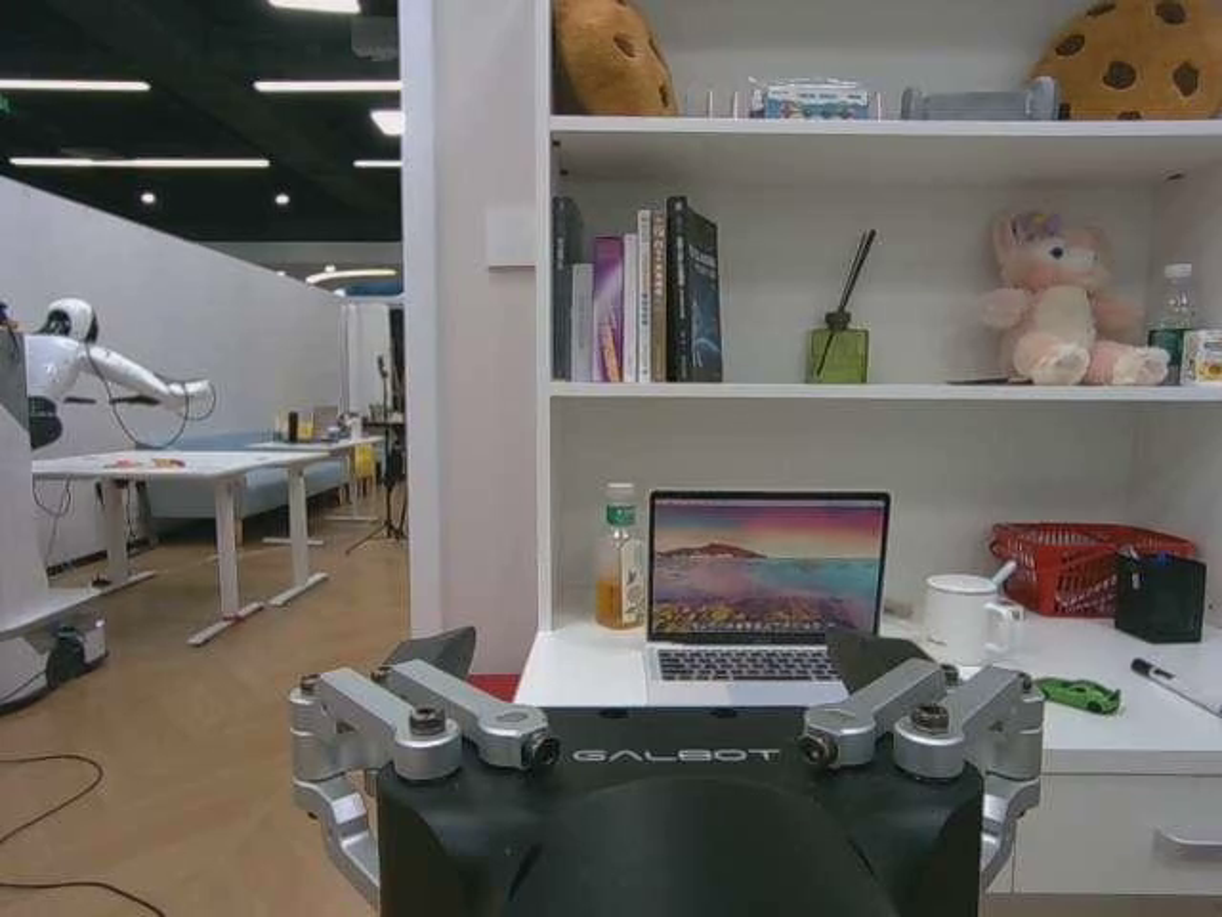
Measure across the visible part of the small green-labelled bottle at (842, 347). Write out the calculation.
Physical size ≈ 9.4 cm
Opposite edges: (808, 347), (867, 347)
Apparent size = 867 − 808 = 59 px
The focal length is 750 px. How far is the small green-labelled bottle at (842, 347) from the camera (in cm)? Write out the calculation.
Distance = focal length × physical size ÷ apparent size = 750 × 9.4 ÷ 59 = 119.5 cm
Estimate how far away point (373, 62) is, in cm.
582.3
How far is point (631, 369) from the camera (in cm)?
107.0
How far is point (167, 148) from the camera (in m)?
4.502
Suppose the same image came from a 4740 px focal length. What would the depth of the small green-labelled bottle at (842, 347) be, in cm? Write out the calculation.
Distance = focal length × physical size ÷ apparent size = 4740 × 9.4 ÷ 59 = 755.2 cm
